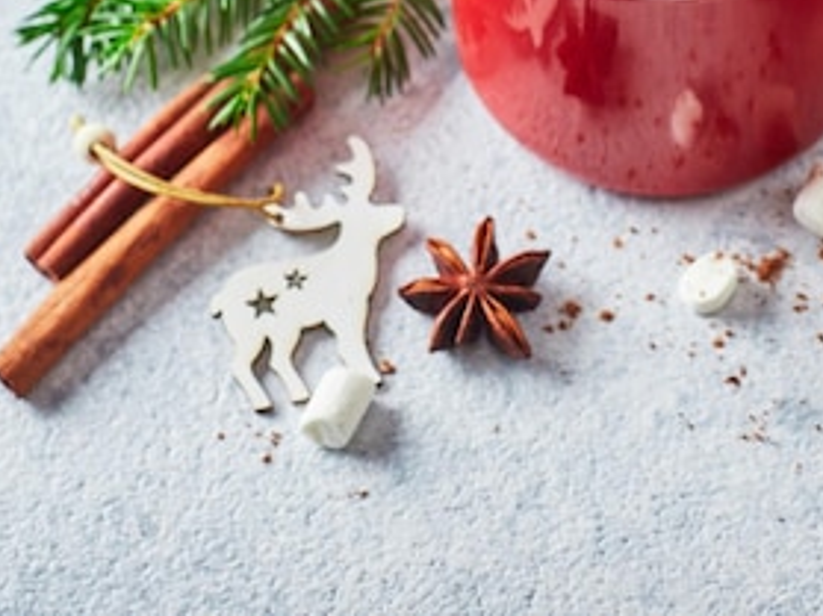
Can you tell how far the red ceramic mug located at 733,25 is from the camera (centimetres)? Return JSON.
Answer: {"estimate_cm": 50}
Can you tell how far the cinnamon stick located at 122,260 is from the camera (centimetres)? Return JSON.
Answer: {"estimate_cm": 53}
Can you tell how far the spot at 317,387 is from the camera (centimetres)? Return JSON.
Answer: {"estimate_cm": 52}
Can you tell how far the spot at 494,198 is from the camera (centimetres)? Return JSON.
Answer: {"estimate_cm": 54}
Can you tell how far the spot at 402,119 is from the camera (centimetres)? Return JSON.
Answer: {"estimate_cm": 55}
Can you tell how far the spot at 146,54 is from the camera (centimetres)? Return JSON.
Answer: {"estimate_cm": 56}
